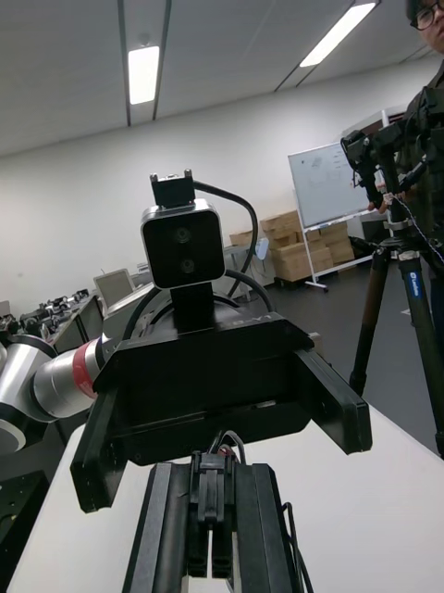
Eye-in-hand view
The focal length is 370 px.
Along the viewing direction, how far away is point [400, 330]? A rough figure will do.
2.9 meters
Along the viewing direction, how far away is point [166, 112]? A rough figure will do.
4.5 meters
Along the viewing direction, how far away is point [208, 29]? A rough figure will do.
3.1 meters
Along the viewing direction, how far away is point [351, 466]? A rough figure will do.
0.6 meters
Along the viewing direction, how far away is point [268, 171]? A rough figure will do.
4.9 meters
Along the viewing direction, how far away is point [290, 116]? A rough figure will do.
4.9 meters
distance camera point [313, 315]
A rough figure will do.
3.7 meters
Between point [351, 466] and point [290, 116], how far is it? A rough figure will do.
5.1 meters
